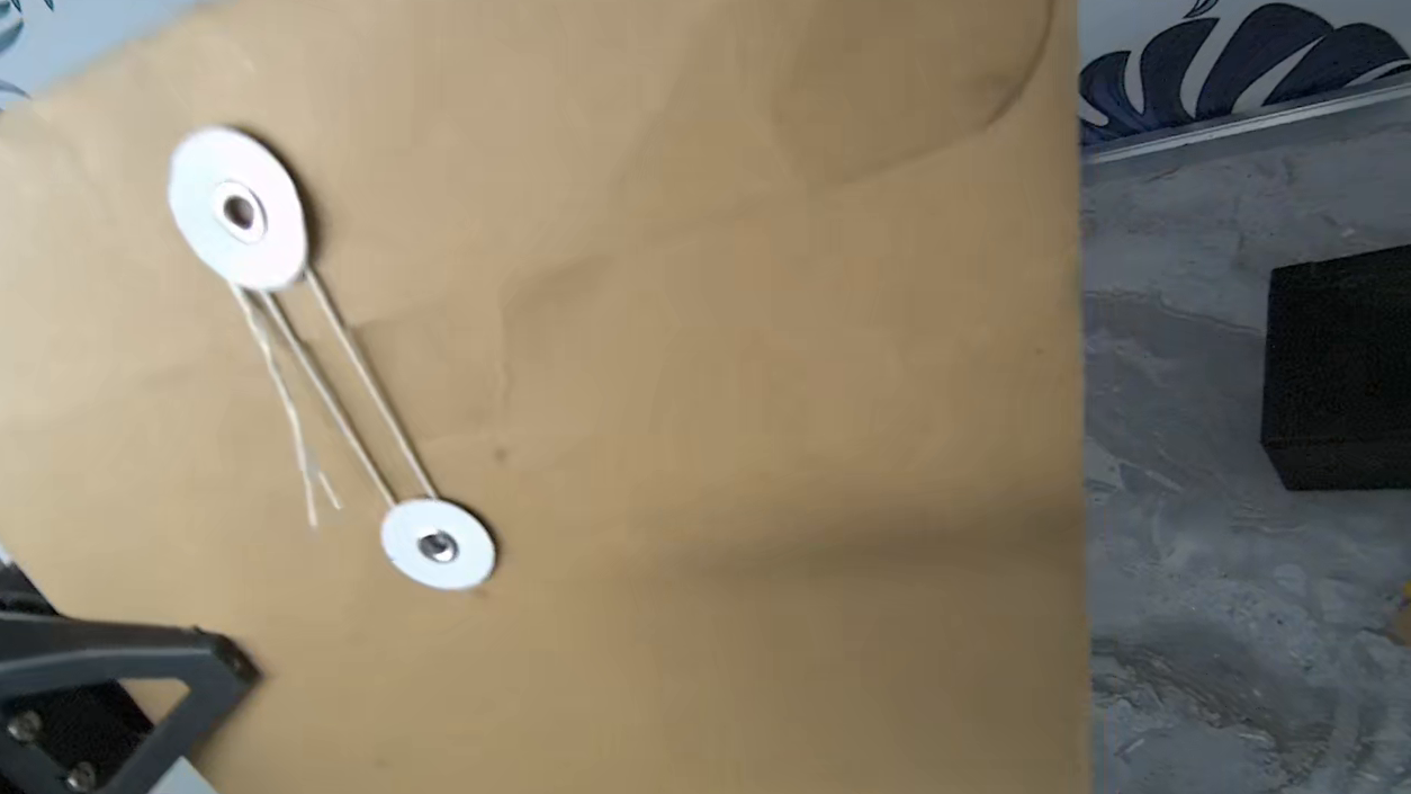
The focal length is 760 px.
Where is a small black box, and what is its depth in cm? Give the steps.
Position in the image: (1373, 323)
Edge pixels: (1365, 253), (1376, 488)
Size in the image = √((1376 - 1365)² + (488 - 253)²) = 235 px
Actual size ≈ 10.9 cm
Depth = focal length · actual size / size in the image = 760 · 10.9 / 235 = 35.3 cm
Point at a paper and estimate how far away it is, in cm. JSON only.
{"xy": [661, 103], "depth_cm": 10.3}
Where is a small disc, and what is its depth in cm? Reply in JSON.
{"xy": [436, 538], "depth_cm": 15.6}
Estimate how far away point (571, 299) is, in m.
0.120
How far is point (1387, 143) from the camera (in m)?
0.436
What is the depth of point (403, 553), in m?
0.158
